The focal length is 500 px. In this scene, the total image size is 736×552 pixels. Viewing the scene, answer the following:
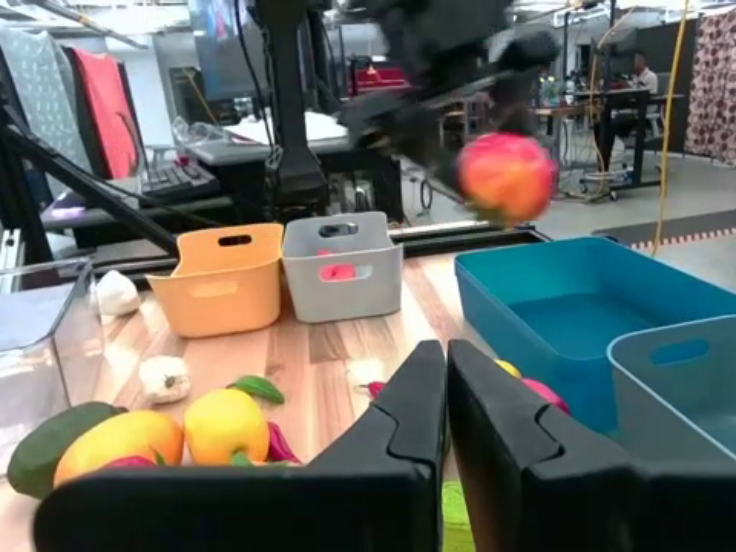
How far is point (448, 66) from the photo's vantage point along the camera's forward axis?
38.4 cm

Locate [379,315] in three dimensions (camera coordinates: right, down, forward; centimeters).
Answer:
(1.4, 4.5, 57.5)

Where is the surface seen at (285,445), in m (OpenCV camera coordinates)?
(-0.059, 0.122, 0.364)

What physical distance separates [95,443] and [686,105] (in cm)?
733.3

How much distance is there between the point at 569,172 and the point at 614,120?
2.661ft

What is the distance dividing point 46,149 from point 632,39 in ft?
17.11

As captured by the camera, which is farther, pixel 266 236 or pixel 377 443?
pixel 266 236

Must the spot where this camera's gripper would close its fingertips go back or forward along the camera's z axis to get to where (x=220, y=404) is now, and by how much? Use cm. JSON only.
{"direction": "forward", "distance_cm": 24.3}

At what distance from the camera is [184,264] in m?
0.69

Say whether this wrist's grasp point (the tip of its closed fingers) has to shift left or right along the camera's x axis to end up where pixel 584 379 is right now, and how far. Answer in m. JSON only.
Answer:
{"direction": "right", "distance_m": 0.130}

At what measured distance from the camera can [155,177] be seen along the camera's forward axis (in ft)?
3.90

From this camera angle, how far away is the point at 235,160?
104.3 cm

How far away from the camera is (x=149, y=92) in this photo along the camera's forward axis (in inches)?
167.01

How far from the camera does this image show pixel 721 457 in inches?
8.54

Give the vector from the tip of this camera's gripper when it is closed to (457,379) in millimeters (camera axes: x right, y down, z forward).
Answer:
(-2, -1, -21)

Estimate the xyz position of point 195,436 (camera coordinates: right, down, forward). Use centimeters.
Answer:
(-11.1, 10.4, 33.0)

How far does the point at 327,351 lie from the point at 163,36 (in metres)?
4.22

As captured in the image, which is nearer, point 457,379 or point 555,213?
point 457,379

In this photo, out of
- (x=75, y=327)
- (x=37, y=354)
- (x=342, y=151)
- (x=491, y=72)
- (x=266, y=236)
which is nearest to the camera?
(x=37, y=354)

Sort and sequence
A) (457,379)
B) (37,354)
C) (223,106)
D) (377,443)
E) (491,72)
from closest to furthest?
(377,443), (457,379), (37,354), (491,72), (223,106)

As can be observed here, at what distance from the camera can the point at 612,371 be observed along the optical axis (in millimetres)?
295

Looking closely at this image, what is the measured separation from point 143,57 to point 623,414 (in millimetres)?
4709

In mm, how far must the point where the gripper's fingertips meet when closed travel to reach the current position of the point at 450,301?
498

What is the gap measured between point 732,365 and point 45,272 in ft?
2.04

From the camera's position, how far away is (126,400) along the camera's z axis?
45.4cm

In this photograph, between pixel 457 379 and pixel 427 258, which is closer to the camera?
pixel 457 379

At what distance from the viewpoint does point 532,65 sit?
0.39 m
